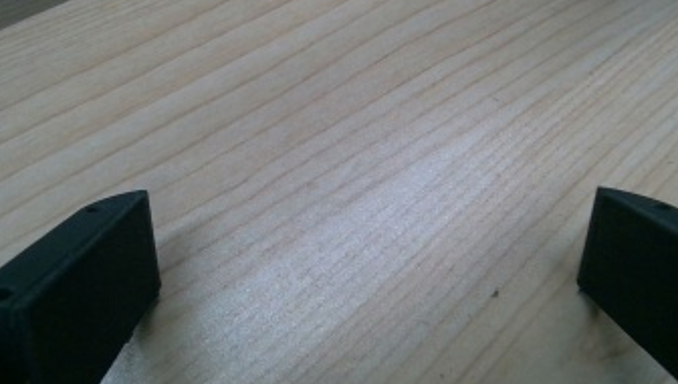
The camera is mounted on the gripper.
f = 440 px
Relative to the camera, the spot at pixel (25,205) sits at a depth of 0.09 meters.
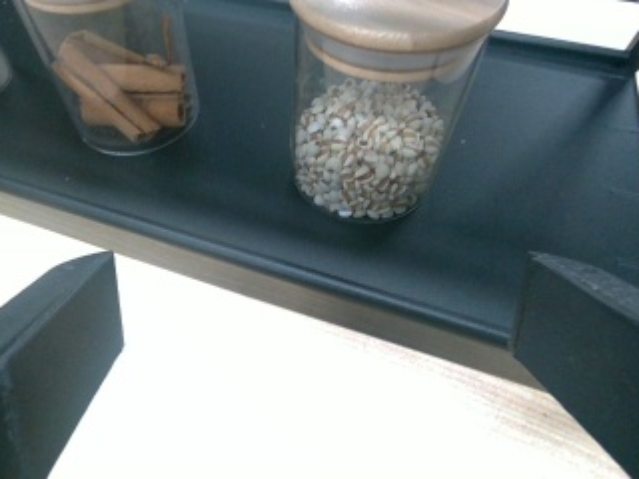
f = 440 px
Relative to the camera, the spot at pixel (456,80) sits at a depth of 0.14 meters.
